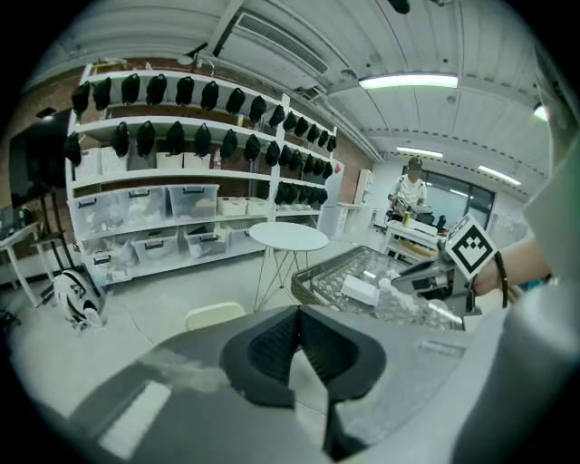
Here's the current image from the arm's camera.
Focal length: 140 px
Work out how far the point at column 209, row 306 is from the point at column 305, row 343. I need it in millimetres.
343 mm
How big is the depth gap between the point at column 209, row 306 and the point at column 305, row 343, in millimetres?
223 mm
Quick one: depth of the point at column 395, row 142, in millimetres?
2888 mm
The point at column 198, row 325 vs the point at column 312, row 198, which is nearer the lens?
the point at column 198, row 325
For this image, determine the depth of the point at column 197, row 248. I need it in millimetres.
1134 mm
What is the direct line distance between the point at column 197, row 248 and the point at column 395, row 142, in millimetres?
5037 mm
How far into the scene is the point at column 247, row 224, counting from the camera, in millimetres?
1603 mm
